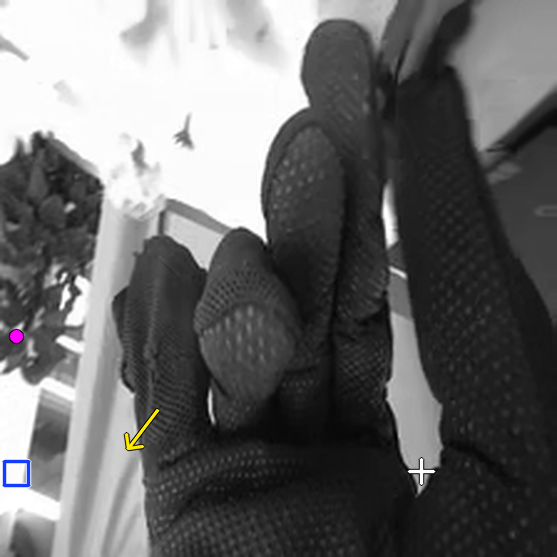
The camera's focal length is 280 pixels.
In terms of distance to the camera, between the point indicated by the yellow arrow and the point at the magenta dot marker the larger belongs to the point at the magenta dot marker.
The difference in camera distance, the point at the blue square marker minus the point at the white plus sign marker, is 1803 millimeters.
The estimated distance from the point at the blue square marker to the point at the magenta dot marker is 1166 millimeters.
